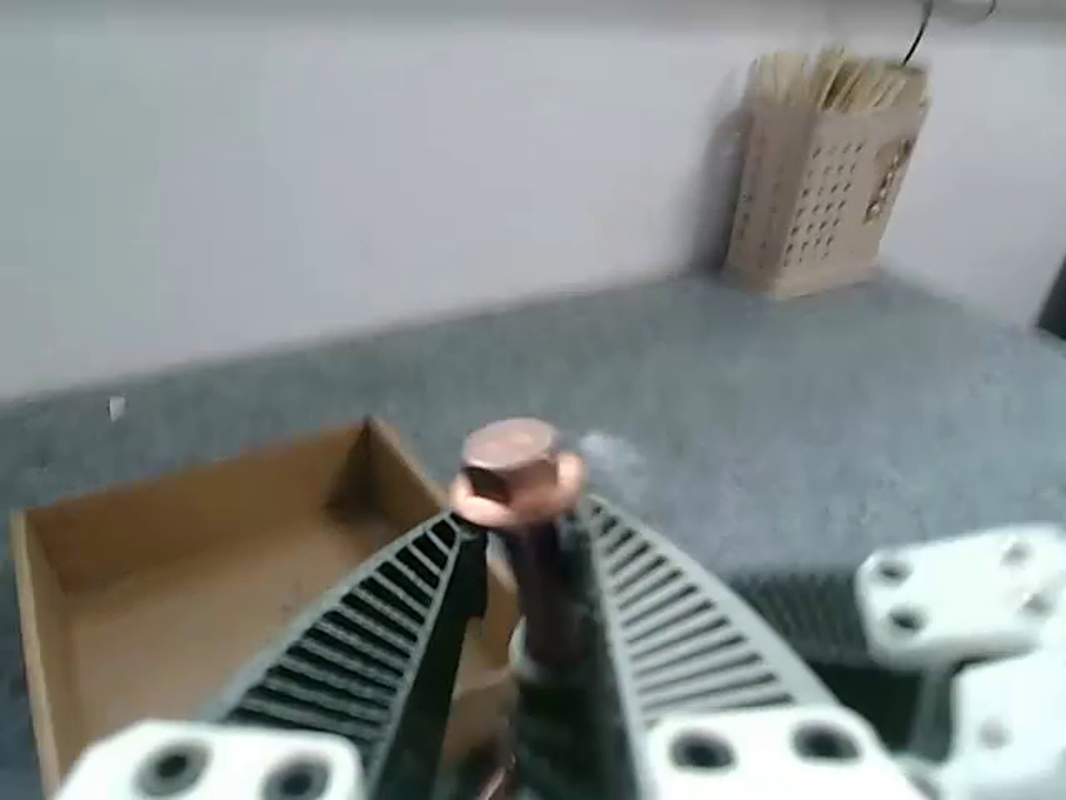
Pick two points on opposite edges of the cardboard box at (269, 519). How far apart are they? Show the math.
Real size: about 16.2 cm
Endpoints: (26, 656), (401, 446)
Apparent size = sqrt((401 - 26)^2 + (656 - 446)^2) = 430 px
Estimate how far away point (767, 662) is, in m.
0.087
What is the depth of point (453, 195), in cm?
51.7
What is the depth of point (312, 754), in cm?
7.3
